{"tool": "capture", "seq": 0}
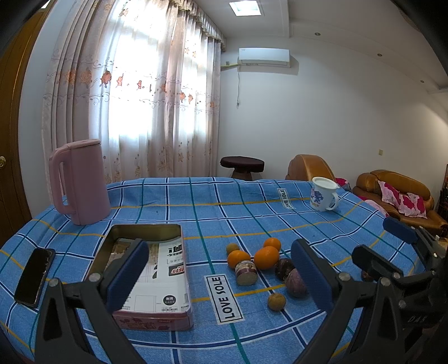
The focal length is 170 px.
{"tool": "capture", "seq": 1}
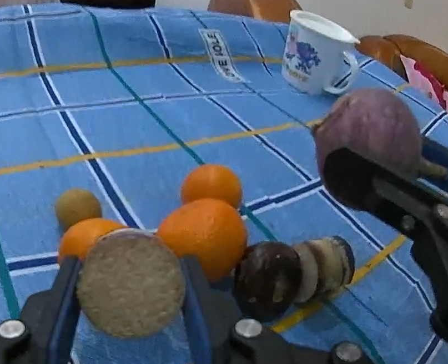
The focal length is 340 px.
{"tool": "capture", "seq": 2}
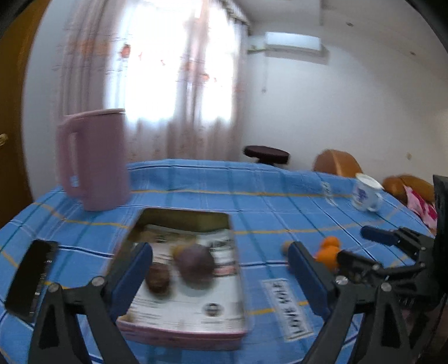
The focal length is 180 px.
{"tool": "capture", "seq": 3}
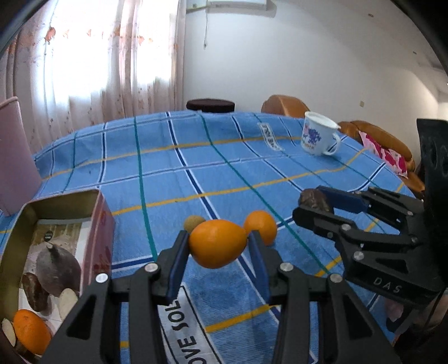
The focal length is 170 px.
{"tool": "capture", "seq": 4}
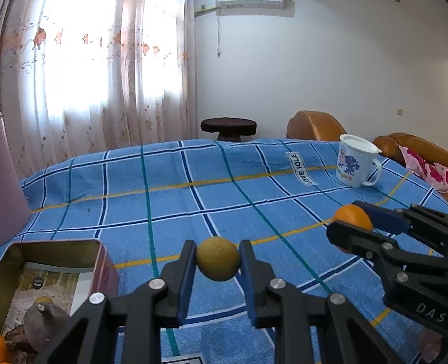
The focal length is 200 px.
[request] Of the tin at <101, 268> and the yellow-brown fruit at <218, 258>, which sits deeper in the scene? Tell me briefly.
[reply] The tin.
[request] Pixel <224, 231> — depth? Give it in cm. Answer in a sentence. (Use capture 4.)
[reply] It's about 24.4 centimeters away.
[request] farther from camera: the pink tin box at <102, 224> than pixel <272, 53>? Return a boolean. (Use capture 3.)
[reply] False
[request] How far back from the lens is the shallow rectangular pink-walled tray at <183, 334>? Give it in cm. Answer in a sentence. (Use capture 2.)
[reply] That's 9.8 centimeters.
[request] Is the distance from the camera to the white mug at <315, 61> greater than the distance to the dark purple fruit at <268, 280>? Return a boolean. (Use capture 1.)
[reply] True
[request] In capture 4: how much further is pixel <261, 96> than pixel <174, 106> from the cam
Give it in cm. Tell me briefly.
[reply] 32.7 centimeters, approximately.
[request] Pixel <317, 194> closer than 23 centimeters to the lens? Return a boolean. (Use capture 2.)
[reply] False
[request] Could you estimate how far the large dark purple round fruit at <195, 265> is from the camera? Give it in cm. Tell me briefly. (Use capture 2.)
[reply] Maybe 18.0 centimeters.
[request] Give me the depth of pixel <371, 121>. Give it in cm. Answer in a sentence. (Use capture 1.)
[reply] I'd estimate 11.6 centimeters.
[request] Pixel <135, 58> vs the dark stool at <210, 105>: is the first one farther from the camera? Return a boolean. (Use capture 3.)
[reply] False
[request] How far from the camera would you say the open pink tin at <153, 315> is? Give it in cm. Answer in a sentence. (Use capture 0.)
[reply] I'd estimate 14.3 centimeters.
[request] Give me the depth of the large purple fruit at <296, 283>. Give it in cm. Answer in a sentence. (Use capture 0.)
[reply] The camera is 20.3 centimeters from the large purple fruit at <296, 283>.
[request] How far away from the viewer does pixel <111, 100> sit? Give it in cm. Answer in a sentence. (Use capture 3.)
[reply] I'd say 97.7 centimeters.
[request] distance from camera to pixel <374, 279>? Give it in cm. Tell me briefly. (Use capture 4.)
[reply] Roughly 15.9 centimeters from the viewpoint.
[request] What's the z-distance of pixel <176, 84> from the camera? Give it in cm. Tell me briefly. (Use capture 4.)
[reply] Roughly 188.4 centimeters.
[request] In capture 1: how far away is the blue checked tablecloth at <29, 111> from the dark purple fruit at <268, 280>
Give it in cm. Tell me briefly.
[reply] Just about 23.4 centimeters.
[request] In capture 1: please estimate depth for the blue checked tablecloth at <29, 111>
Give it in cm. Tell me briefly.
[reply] 25.0 centimeters from the camera.
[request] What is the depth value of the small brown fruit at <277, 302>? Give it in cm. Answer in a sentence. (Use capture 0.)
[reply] The camera is 19.2 centimeters from the small brown fruit at <277, 302>.
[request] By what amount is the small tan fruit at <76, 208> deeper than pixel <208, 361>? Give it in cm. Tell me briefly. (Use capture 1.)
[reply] 9.2 centimeters, approximately.
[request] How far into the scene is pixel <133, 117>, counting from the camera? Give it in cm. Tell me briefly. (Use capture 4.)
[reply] Roughly 131.5 centimeters from the viewpoint.
